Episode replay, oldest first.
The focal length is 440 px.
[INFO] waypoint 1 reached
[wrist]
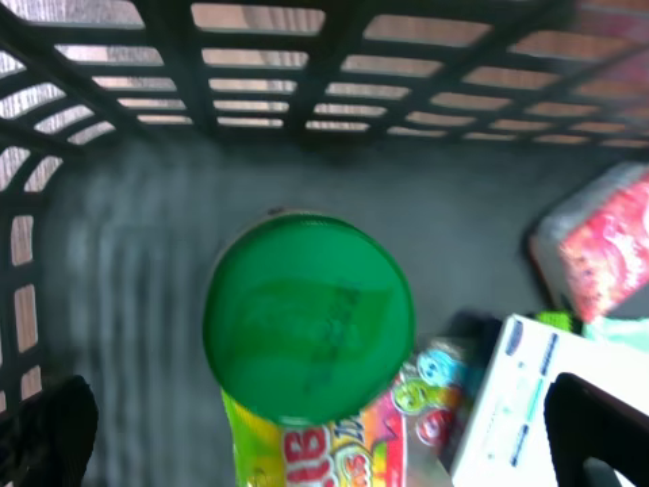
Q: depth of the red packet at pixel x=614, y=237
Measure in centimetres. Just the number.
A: 21.6
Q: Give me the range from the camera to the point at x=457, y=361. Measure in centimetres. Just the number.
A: 21.7
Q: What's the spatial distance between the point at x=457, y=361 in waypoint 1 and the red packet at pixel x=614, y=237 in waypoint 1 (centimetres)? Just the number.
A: 9.9
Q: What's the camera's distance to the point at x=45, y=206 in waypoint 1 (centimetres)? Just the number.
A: 18.5
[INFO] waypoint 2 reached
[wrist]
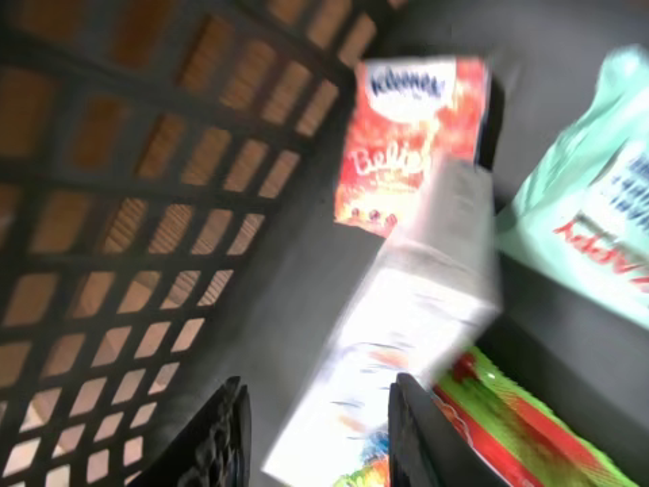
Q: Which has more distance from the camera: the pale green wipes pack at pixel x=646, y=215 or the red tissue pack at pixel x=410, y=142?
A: red tissue pack
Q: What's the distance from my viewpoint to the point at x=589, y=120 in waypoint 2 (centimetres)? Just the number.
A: 15.3
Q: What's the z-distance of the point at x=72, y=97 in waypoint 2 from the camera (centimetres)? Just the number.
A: 13.1
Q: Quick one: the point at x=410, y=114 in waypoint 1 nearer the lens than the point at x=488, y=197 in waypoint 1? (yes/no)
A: Yes.
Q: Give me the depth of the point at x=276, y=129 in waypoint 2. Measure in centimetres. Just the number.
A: 19.6
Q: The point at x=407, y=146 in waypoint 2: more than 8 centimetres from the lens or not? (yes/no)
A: Yes.
